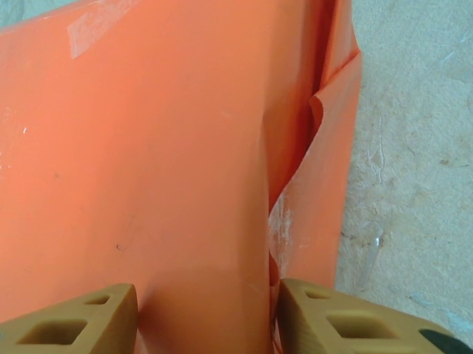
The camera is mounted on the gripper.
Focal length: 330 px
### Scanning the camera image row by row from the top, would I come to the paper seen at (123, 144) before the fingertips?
yes

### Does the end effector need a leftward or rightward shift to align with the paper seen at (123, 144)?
left

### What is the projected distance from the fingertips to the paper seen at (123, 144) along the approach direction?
2.9 centimeters

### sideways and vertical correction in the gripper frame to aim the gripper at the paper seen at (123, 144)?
left by 2.6 centimeters and up by 3.5 centimeters

